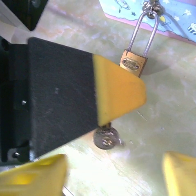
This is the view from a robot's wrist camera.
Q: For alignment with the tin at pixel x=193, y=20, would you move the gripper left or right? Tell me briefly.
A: The answer is right.
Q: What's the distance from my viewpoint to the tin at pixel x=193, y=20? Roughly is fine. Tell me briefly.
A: Close to 158mm.
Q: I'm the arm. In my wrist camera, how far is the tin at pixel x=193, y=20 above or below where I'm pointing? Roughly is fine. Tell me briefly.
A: 77mm up relative to the gripper axis.
